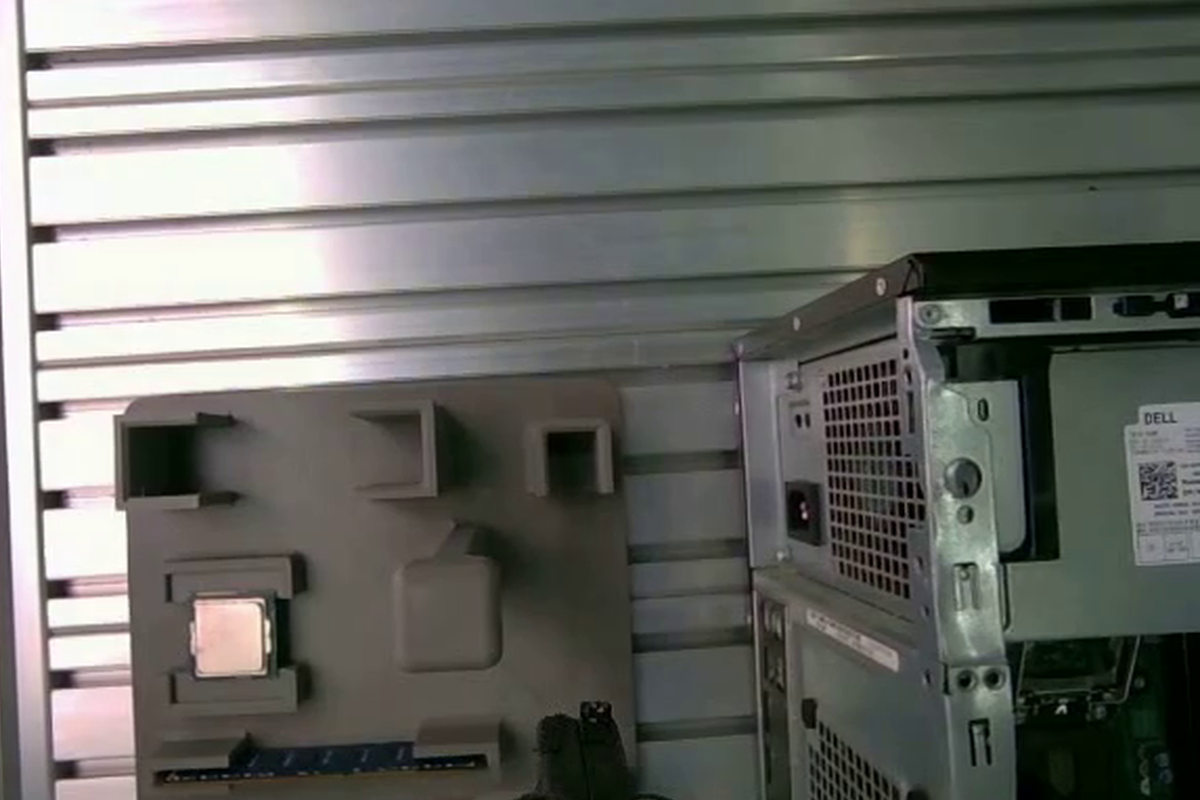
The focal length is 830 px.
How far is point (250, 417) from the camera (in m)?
0.367
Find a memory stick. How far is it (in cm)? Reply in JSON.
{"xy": [321, 759], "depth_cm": 34.8}
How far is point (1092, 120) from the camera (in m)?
0.386
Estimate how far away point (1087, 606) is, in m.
0.217
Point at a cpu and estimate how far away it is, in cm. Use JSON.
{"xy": [233, 635], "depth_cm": 34.8}
